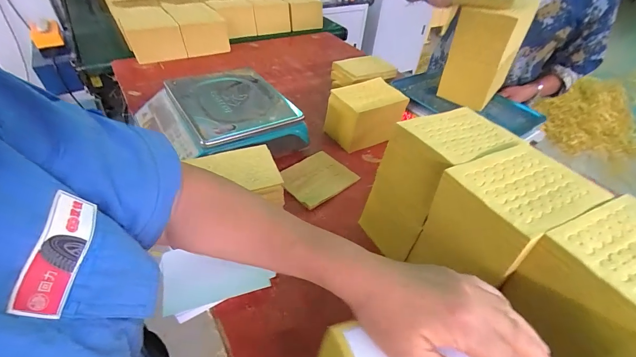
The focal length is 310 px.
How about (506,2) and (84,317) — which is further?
(506,2)

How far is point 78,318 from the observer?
19.3cm

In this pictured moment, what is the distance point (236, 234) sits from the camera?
0.297m

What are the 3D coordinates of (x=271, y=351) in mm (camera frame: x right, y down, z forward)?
(-63, 231, 408)

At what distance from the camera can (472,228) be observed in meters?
0.387

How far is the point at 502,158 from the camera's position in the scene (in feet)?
1.338

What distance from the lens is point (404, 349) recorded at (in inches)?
8.18

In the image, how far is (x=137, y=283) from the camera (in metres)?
0.227

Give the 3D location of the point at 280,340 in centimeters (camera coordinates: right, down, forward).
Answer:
(-5.1, 22.3, 42.0)

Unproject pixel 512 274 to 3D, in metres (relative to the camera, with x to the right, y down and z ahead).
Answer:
(0.224, 0.110, 0.352)

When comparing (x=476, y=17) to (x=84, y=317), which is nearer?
(x=84, y=317)

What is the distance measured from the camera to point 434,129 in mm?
459

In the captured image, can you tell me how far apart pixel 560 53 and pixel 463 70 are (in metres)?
0.503

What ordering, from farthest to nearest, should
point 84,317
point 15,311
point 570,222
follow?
point 570,222
point 84,317
point 15,311

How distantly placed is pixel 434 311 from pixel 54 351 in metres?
0.236

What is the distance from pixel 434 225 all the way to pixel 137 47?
1106 millimetres

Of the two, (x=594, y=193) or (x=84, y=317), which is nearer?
(x=84, y=317)

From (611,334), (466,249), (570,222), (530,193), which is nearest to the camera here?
(611,334)

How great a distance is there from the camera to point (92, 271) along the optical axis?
0.204m

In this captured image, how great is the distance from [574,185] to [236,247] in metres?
0.405

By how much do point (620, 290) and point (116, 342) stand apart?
408 mm

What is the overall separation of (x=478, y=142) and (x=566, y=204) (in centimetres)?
13.7

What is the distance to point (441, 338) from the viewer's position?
0.209 m
